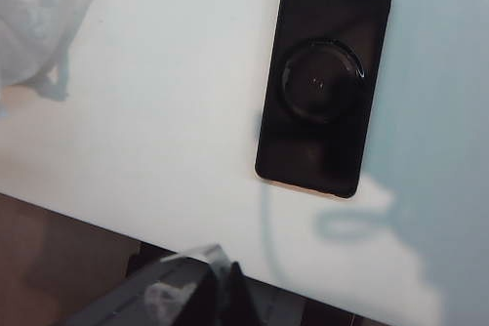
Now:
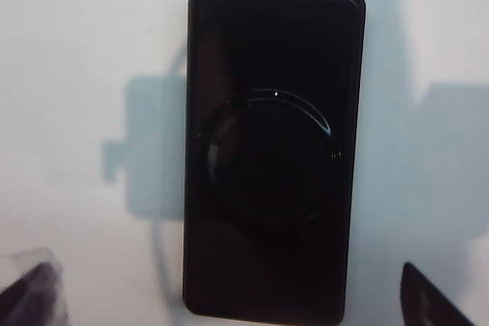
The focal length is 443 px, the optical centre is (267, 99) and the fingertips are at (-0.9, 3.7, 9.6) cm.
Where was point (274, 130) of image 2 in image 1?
[325, 62]
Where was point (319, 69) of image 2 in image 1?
[358, 27]
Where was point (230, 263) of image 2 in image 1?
[289, 144]
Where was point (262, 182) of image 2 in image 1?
[314, 94]
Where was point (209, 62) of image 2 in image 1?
[291, 17]
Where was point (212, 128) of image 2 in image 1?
[288, 57]
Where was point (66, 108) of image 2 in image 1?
[195, 41]
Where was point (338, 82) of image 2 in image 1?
[369, 36]
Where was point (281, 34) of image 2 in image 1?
[338, 3]
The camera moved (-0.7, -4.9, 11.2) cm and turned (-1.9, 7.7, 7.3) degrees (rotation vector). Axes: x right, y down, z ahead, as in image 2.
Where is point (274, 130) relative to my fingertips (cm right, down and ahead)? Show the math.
Match in image 1: (325, 62)
Lens distortion: small
With the camera's turn undone = (325, 62) rotated by (1.9, -7.7, -7.3) degrees = (259, 44)
Shift in y = 44 - 130 = -86 px
Pixels from centre = 44 - 99 = -55 px
Depth = (focal length · move down - pixels from centre · move ahead) / shift = (443 · (-4.9) - (-55) · 11.2) / (-86) = (-2170.7 - (-616)) / (-86) = -1554.7 / (-86) = 18.1 cm
Right of the camera = (x - centre x) · depth / focal length = (274 - 267) · 18.1 / 443 = 0.3 cm
Down from the camera = (y - centre y) · depth / focal length = (130 - 99) · 18.1 / 443 = 1.3 cm
From the fingertips = (right, down, depth) - fingertips = (0.3, 1.3, 18.1) - (-0.9, 3.7, 9.6) = (1.2, -2.4, 8.5) cm
Is that point where the fingertips would close? no
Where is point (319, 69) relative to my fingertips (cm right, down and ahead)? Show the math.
Match in image 1: (358, 27)
Lens distortion: small
With the camera's turn undone = (358, 27) rotated by (1.9, -7.7, -7.3) degrees = (287, 6)
Shift in y = 6 - 69 = -63 px
Pixels from centre = 6 - 99 = -93 px
Depth = (focal length · move down - pixels from centre · move ahead) / shift = (443 · (-4.9) - (-93) · 11.2) / (-63) = (-2170.7 - (-1041.6)) / (-63) = -1129.1 / (-63) = 17.9 cm
Right of the camera = (x - centre x) · depth / focal length = (319 - 267) · 17.9 / 443 = 2.1 cm
Down from the camera = (y - centre y) · depth / focal length = (69 - 99) · 17.9 / 443 = -1.2 cm
From the fingertips = (right, down, depth) - fingertips = (2.1, -1.2, 17.9) - (-0.9, 3.7, 9.6) = (3.0, -4.9, 8.3) cm
Is that point where the fingertips would close? no
